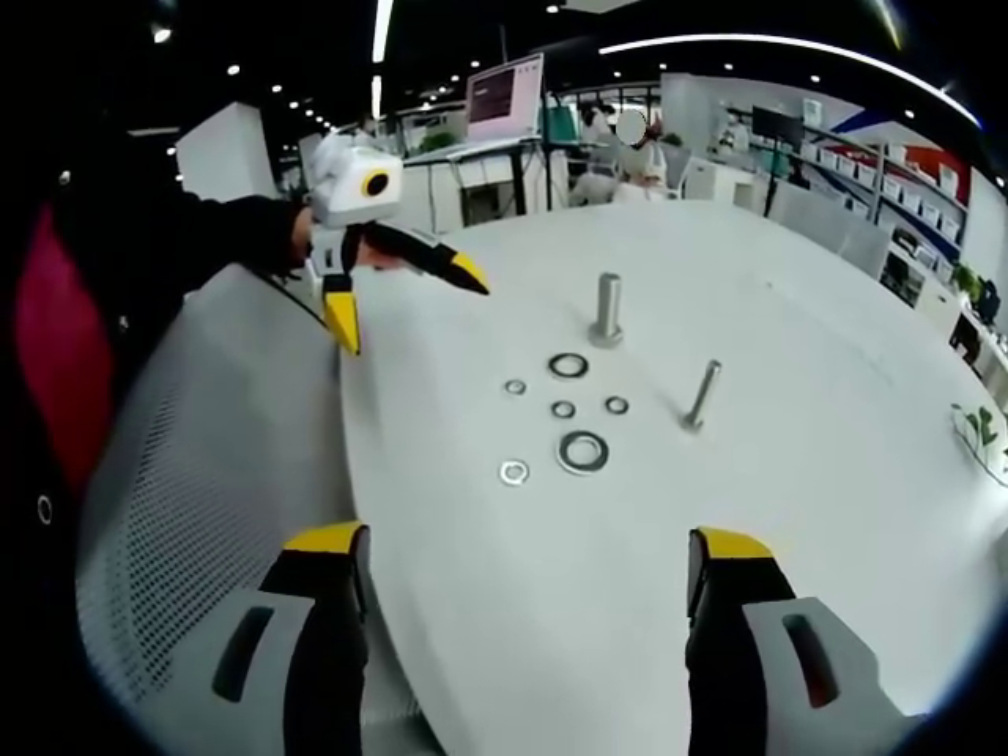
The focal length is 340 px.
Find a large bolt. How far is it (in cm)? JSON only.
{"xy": [604, 331], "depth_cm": 29.5}
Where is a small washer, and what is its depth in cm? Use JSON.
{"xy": [569, 366], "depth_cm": 28.6}
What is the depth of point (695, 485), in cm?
18.9
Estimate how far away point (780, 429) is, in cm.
20.9
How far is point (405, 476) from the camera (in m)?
0.217
